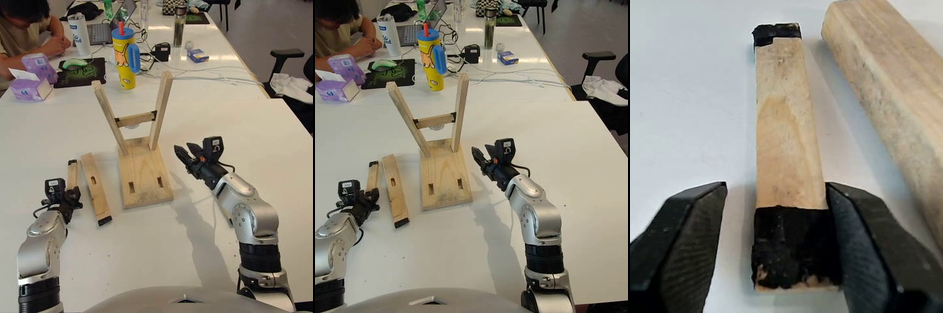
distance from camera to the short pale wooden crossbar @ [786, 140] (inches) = 4
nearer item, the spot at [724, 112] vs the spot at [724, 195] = spot at [724, 195]
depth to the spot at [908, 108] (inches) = 4
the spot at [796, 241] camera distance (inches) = 3
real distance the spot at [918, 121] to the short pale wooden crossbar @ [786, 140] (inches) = 2
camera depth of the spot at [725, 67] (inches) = 6
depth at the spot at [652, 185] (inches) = 4
